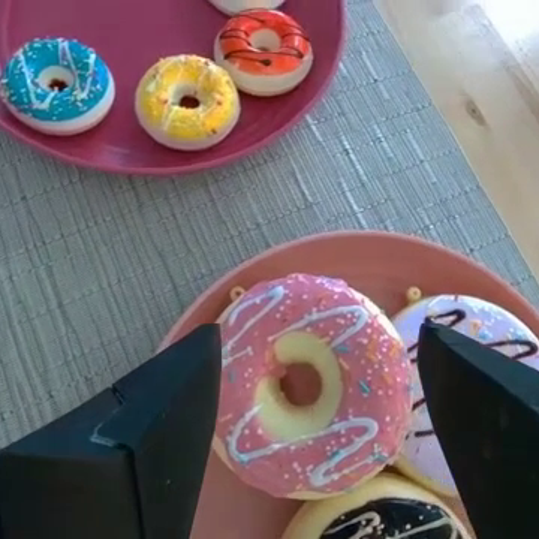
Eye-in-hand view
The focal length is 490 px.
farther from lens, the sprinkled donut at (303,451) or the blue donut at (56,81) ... the blue donut
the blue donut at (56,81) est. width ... 4.9 centimetres
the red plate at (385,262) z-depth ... 21.9 centimetres
